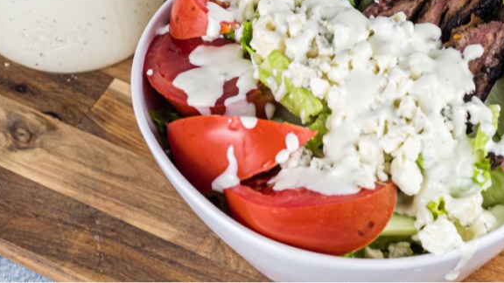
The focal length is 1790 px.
**What distance separates the red tomato wedge @ column 315, row 216 from the camera?**
0.65 m

**The spot at column 409, row 181 is how far from the camera?**
0.65 m

**please estimate depth for the spot at column 467, row 166**
0.66 m

**What's the distance to the spot at column 242, row 68 from the camera position?**
0.70 m

